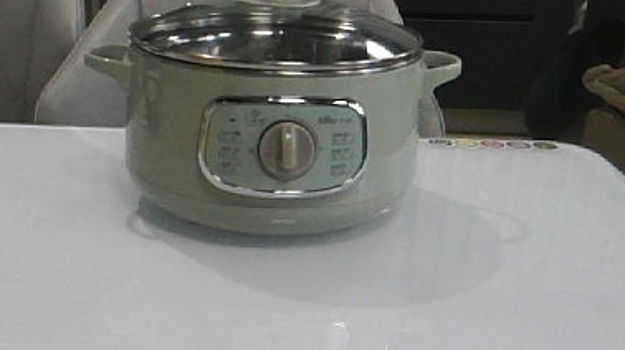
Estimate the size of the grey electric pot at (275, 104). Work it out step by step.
Actual size ≈ 25.6 cm
Edge pixels: (131, 26), (406, 189)
Size in pixels = √((406 − 131)² + (189 − 26)²) = 320 px
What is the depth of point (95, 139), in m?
0.858
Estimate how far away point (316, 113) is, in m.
0.570
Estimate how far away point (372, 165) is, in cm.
60.7
